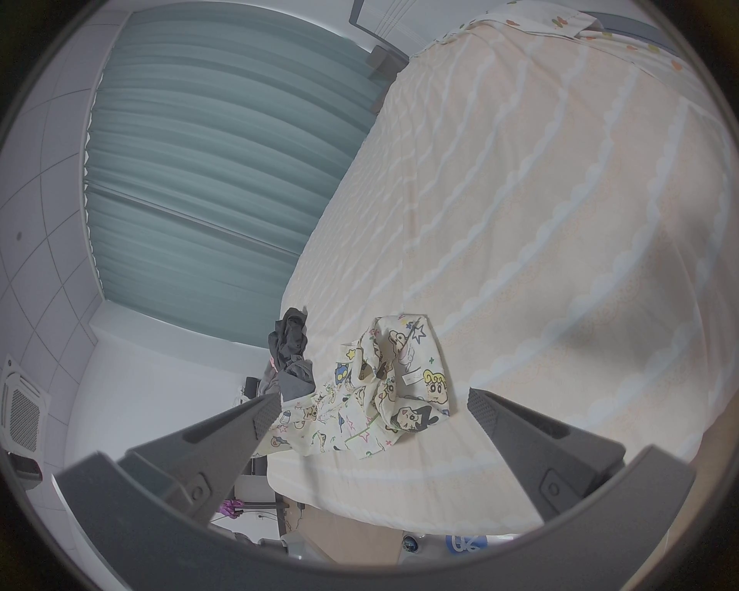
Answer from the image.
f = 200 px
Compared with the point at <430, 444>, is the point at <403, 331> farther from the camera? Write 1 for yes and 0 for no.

1

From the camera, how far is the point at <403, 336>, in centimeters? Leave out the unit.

27.2

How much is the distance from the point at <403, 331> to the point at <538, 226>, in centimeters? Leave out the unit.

20.8

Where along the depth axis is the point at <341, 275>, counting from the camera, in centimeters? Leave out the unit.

59.3

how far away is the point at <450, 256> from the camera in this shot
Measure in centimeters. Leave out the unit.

25.8

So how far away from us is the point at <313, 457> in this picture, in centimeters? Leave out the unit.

42.3

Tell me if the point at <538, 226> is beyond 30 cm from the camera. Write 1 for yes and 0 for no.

0

